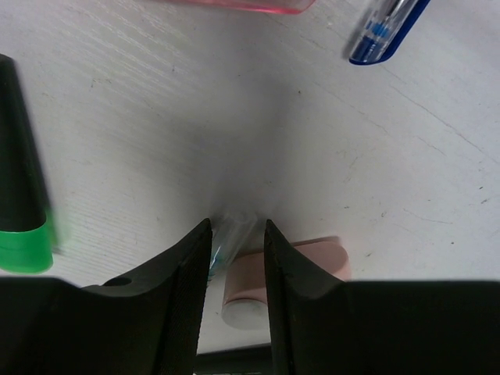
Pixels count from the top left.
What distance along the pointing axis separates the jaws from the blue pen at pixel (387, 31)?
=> 1.4 centimeters
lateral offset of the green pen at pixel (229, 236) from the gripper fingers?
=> 0.4 centimeters left
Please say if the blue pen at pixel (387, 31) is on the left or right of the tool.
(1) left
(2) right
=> (2)
